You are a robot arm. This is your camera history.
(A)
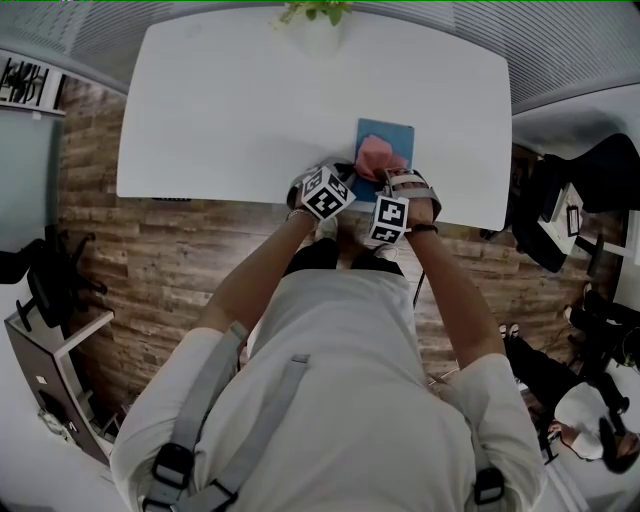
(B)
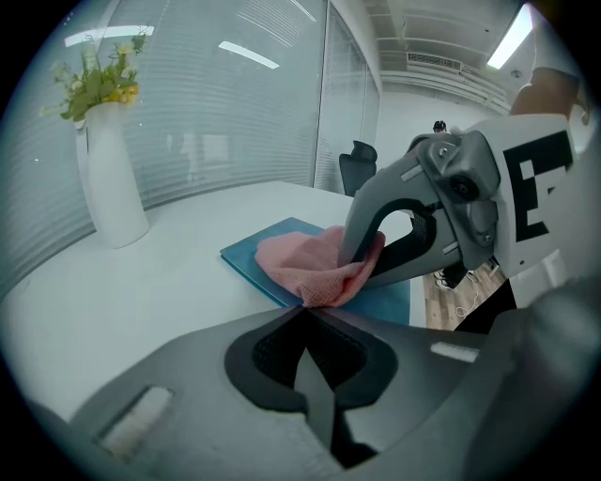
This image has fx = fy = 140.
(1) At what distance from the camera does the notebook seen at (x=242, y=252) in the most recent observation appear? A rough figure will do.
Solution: 18 centimetres
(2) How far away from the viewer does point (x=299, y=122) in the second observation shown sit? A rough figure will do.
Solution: 67 centimetres
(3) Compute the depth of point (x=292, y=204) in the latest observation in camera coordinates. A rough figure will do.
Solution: 37 centimetres
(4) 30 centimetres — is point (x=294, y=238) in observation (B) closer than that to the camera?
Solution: yes
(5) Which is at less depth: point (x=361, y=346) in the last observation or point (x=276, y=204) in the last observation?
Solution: point (x=361, y=346) in the last observation
